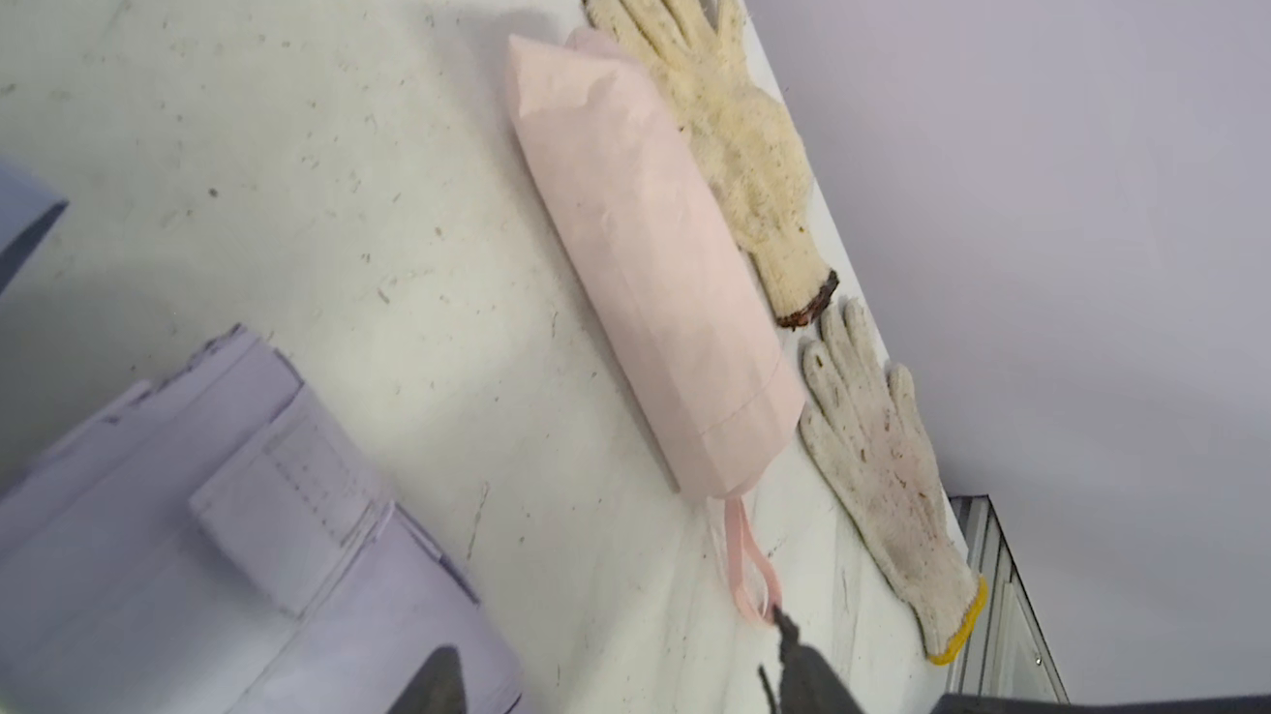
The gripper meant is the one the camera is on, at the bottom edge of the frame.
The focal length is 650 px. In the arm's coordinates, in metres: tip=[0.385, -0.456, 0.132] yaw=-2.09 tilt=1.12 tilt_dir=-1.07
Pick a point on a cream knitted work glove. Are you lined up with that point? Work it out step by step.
Cream knitted work glove: at (738, 127)
Going straight down, the gripper lands at: (403, 663)
Gap right in the picture ≈ 0.172 m
Gap up in the picture ≈ 0.238 m
Picture right, in the arm's axes = (cos(yaw), sin(yaw)) = (cos(-2.09), sin(-2.09)) = (-0.496, -0.868)
Picture up, in the arm's axes = (-sin(yaw), cos(yaw)) = (0.868, -0.496)
Move = gap right * picture right + gap up * picture up = 0.172 * (-0.496, -0.868) + 0.238 * (0.868, -0.496) = (0.121, -0.267) m
Target = tip + move = (0.385, -0.456) + (0.121, -0.267) = (0.506, -0.723) m
Distance to move = sqrt(0.121^2 + (-0.267)^2) = 0.293 m
Lined up (within 0.02 m)? 0.293 >= 0.02, so no
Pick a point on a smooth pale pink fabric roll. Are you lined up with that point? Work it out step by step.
Smooth pale pink fabric roll: at (647, 240)
Going straight down, the gripper lands at: (403, 663)
Gap right in the picture ≈ 0.072 m
Gap up in the picture ≈ 0.123 m
Picture right, in the arm's axes = (cos(yaw), sin(yaw)) = (cos(-2.09), sin(-2.09)) = (-0.496, -0.868)
Picture up, in the arm's axes = (-sin(yaw), cos(yaw)) = (0.868, -0.496)
Move = gap right * picture right + gap up * picture up = 0.072 * (-0.496, -0.868) + 0.123 * (0.868, -0.496) = (0.071, -0.124) m
Target = tip + move = (0.385, -0.456) + (0.071, -0.124) = (0.456, -0.580) m
Distance to move = sqrt(0.071^2 + (-0.124)^2) = 0.143 m
Lined up (within 0.02 m)? 0.143 >= 0.02, so no
